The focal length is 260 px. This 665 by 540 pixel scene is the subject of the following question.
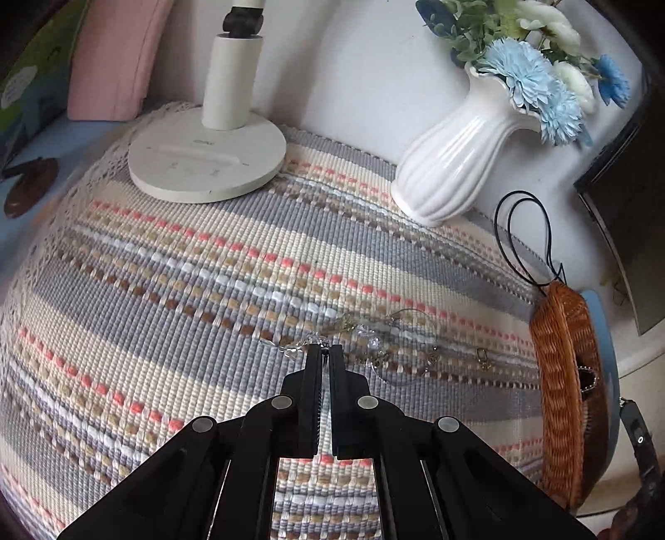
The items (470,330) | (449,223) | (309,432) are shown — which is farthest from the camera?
(449,223)

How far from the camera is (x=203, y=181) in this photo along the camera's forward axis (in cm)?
17.2

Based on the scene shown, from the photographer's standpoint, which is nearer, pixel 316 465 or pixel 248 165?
pixel 316 465

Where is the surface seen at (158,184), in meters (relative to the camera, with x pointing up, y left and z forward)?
(0.078, 0.133, 0.158)

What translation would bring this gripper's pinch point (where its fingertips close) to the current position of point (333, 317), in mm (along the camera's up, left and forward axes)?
(12, -4, 43)

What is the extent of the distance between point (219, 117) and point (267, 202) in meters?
0.112

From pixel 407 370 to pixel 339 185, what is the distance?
0.595 feet

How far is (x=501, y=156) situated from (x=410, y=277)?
238mm

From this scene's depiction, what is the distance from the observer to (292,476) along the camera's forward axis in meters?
0.115

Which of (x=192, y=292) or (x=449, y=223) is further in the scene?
(x=449, y=223)

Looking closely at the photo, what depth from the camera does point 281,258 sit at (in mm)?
181

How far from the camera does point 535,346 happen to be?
24.1 centimetres

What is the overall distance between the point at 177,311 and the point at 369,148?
0.288m

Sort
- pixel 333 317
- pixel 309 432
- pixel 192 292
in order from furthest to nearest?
pixel 333 317 → pixel 192 292 → pixel 309 432

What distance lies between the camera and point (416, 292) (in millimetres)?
212

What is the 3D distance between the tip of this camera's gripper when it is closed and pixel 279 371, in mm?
36

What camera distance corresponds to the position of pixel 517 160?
0.253m

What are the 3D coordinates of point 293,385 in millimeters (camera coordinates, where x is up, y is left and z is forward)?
(-38, 13, 92)

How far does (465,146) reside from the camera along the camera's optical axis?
174 mm

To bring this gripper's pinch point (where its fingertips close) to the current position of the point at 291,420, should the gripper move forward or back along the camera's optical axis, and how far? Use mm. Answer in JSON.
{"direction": "back", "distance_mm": 55}

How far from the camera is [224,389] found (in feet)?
0.419

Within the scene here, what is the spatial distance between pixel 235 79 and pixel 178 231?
150mm

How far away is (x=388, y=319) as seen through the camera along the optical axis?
0.618 feet

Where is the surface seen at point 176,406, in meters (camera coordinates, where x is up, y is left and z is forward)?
(-0.067, 0.084, 0.112)

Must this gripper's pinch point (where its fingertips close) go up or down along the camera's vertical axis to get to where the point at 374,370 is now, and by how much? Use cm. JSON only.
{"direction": "down", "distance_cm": 2.4}

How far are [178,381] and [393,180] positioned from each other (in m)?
0.273

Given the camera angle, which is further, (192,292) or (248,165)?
(248,165)
